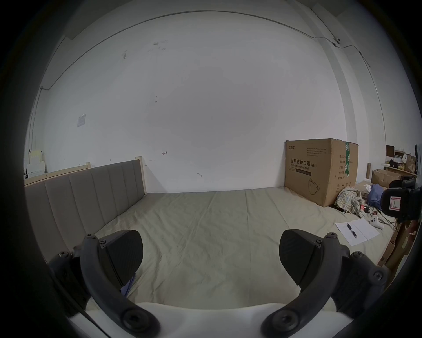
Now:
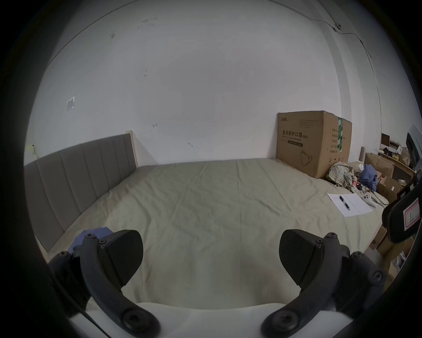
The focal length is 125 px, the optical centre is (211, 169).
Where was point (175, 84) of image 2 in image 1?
[185, 113]
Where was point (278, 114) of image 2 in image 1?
[286, 142]
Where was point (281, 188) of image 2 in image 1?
[290, 221]
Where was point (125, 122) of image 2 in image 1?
[135, 147]
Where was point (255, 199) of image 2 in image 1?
[265, 236]
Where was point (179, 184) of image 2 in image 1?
[189, 217]
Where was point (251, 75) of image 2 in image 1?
[258, 103]
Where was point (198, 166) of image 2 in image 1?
[207, 197]
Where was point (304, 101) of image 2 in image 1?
[311, 126]
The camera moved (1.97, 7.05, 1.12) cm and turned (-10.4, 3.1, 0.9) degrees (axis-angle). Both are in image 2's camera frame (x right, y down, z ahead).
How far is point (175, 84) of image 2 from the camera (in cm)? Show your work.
Same point in image 1: (185, 113)
Lens distortion: too large to triangulate
Estimated depth ≈ 95.6 cm
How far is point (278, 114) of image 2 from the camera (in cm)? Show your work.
Same point in image 1: (286, 142)
Lens distortion: too large to triangulate
Estimated depth ≈ 110.7 cm
